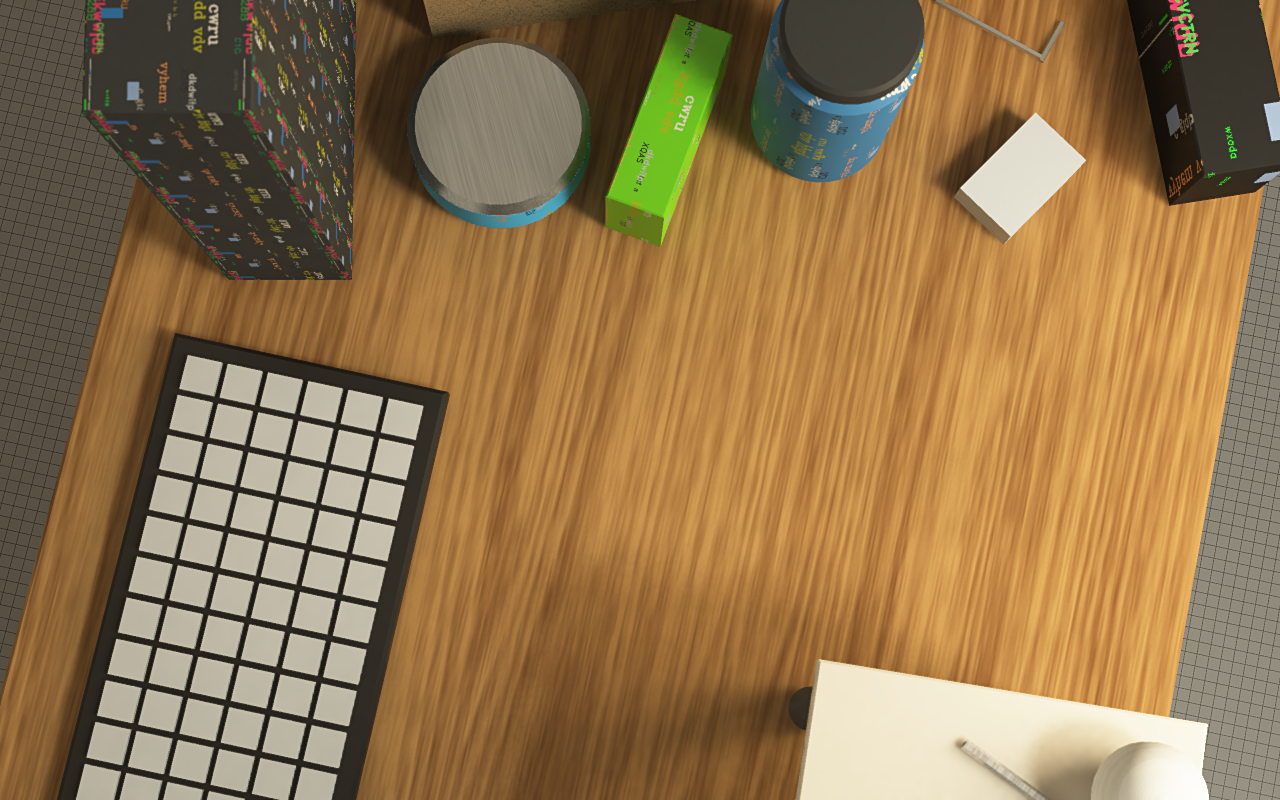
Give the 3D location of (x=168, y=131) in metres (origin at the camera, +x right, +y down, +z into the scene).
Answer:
(-0.165, -0.094, 0.718)

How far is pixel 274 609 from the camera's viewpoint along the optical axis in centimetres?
93.3

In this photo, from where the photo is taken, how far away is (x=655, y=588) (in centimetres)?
95.4

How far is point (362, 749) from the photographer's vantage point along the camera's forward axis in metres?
0.928

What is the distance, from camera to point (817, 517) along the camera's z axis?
0.960 m

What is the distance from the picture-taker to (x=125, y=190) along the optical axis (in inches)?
68.50

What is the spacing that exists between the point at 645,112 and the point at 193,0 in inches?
10.69

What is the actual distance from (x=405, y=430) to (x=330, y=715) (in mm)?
133

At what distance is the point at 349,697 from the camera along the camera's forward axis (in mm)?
927

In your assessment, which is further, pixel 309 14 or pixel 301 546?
pixel 301 546

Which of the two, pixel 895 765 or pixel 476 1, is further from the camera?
pixel 476 1

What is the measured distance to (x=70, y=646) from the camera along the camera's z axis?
945 mm

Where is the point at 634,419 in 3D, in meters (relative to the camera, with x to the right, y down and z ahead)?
(-0.003, 0.009, 0.965)

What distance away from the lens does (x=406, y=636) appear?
0.949 metres

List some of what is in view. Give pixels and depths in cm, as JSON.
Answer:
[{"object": "hex key", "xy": [1003, 36], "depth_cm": 99.3}, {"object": "box", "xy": [667, 130], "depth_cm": 92.3}]

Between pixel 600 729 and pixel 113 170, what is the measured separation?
0.969 metres

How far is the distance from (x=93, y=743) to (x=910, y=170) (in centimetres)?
46.2

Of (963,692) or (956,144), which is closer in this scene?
(963,692)
